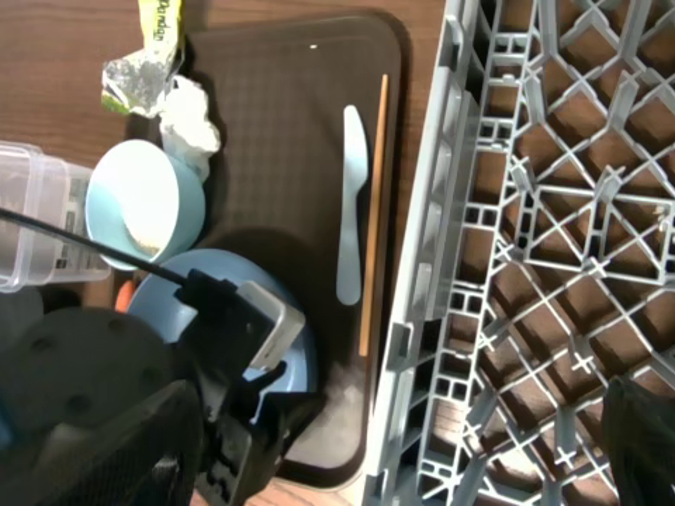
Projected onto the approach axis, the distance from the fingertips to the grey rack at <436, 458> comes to 18.3 centimetres.
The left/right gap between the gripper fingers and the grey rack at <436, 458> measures 2.2 centimetres right.
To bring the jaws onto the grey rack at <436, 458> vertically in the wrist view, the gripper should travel 22.3 centimetres down.
